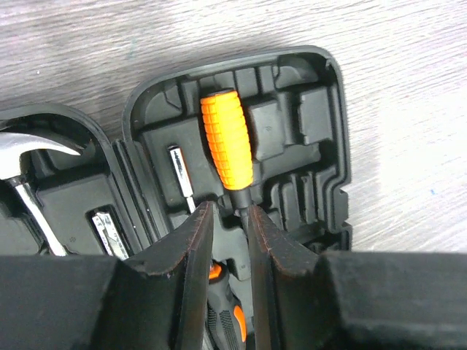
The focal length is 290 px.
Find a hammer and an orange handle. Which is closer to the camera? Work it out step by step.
Hammer: at (15, 144), depth ~ 14.6 cm
Orange handle: at (221, 109), depth ~ 17.1 cm
Depths: 14.6 < 17.1
Answer: hammer
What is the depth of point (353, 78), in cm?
22.9
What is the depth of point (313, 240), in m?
0.246
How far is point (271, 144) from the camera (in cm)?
19.6
